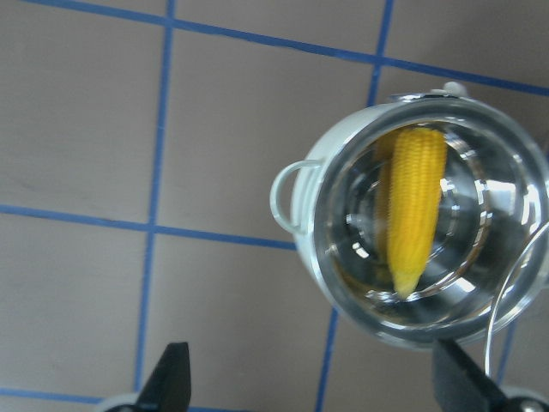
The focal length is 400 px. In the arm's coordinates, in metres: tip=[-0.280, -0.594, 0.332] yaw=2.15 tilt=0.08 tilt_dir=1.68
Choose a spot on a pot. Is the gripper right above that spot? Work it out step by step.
Pot: at (494, 184)
Going straight down, the gripper lands at: (268, 216)
Gap right in the picture ~ 0.228 m
Gap up in the picture ~ 0.044 m
Picture right, in the arm's axes = (cos(yaw), sin(yaw)) = (cos(2.15), sin(2.15)) = (-0.547, 0.837)
Picture up, in the arm's axes = (-sin(yaw), cos(yaw)) = (-0.837, -0.547)
Move = gap right * picture right + gap up * picture up = 0.228 * (-0.547, 0.837) + 0.044 * (-0.837, -0.547) = (-0.162, 0.167) m
New position = tip + move = (-0.280, -0.594) + (-0.162, 0.167) = (-0.442, -0.427) m
Length of the move = sqrt((-0.162)**2 + 0.167**2) = 0.233 m
Lined up (within 0.02 m)? 0.233 >= 0.02, so no
